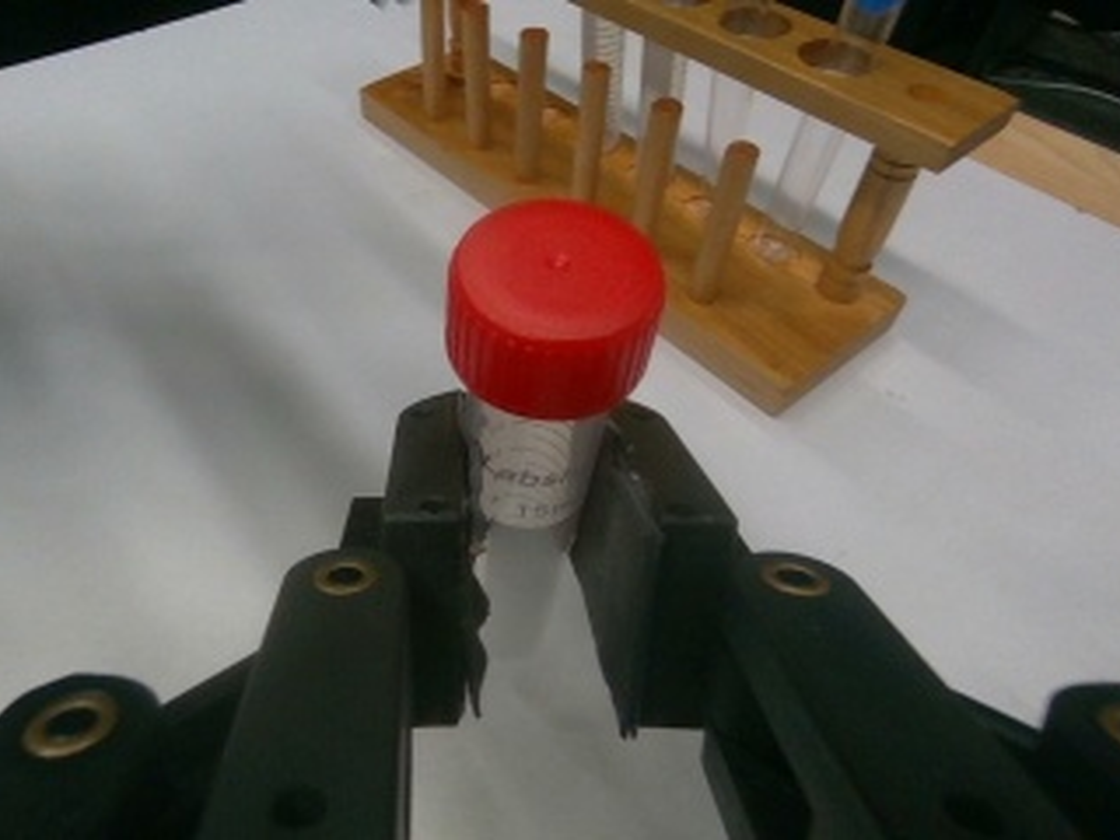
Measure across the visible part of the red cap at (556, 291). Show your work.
Actual span ≈ 1.9 cm
Edge pixels: (556, 201), (556, 418)
Apparent span = 418 − 201 = 217 px
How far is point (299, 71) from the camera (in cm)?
39.4
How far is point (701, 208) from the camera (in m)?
0.291
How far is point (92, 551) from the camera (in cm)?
22.0
